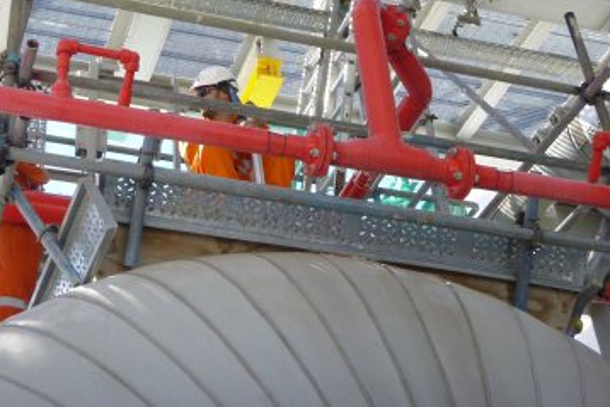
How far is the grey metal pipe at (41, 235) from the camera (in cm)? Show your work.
Edges: (13, 186), (78, 285)
True size ≈ 47.2 cm
Apparent size = √((78 - 13)² + (285 - 186)²) = 118 px
Focal length ≈ 1110 px
Distance from the camera = focal length × true size / apparent size = 1110 × 47.2 / 118 = 444.0 cm
